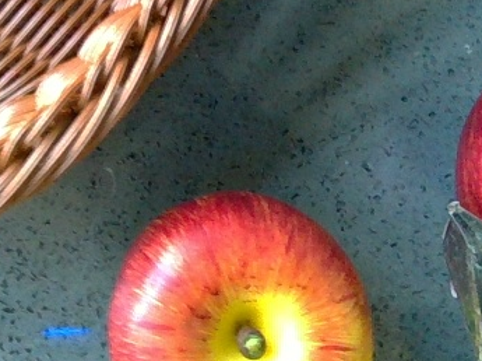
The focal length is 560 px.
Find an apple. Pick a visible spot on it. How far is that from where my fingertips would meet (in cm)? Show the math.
Where the fingertips would meet: at (214, 224), depth ≈ 10.2 cm
Apple: at (239, 321), depth ≈ 13.8 cm
Forward = object depth - fingertip depth = 13.8 - 10.2 = 3.6 cm
Right of the fingertips ≈ 1.0 cm
Down from the fingertips ≈ 3.2 cm
Distance = √(forward² + right² + down²) = √(3.6² + 1.0² + 3.2²) = 4.9 cm
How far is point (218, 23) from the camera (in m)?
0.223
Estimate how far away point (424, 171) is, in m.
0.212
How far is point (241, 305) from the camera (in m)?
0.138
